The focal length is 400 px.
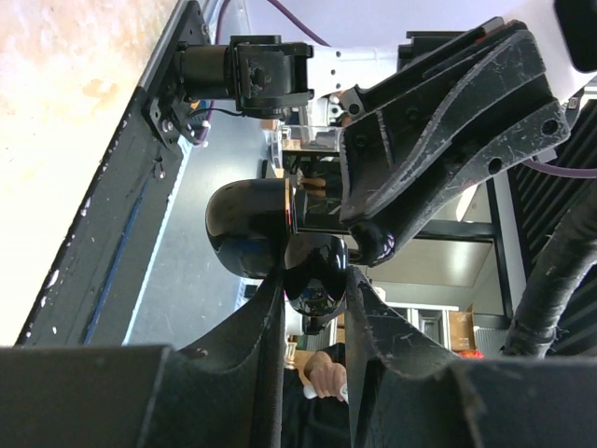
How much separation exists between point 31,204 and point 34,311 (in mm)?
76

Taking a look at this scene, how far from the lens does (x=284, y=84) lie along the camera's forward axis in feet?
1.443

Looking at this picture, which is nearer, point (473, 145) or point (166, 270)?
point (473, 145)

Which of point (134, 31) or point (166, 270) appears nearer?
point (134, 31)

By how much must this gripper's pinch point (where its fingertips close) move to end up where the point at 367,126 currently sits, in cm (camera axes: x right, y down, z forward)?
(2.9, -7.0, 5.8)

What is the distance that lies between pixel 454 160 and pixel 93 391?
0.182m

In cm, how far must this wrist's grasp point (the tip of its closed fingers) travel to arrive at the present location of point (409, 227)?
4.7

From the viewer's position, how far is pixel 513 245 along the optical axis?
165.14 inches

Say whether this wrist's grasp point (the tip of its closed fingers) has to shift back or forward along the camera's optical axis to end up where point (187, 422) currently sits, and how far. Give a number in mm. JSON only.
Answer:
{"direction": "back", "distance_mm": 108}

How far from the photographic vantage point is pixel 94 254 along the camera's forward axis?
354 millimetres

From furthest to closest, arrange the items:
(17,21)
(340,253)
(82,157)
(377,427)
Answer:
(82,157), (17,21), (340,253), (377,427)

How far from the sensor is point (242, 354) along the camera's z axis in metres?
0.075

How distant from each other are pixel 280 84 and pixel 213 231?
1.115 feet

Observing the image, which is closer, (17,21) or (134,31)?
(17,21)

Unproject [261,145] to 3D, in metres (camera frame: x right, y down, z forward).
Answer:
(-0.082, -0.177, 0.912)

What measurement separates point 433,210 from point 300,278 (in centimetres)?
7.8

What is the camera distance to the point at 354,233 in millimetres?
161

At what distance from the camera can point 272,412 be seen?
9.1 cm

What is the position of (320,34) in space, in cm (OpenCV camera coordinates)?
(4.2, -36.0, 76.1)

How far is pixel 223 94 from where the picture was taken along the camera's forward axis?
0.473 m

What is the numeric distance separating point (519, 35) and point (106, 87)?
1.071 ft

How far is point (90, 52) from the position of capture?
33.6cm

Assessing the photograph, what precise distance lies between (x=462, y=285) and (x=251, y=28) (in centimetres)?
419.9

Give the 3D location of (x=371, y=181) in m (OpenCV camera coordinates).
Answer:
(0.033, -0.019, 0.178)

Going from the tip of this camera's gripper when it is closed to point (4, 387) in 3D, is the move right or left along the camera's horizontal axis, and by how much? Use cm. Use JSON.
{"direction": "left", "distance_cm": 3.0}

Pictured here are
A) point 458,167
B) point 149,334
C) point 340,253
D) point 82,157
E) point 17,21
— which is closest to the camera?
point 340,253

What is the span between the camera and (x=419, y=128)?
0.197m
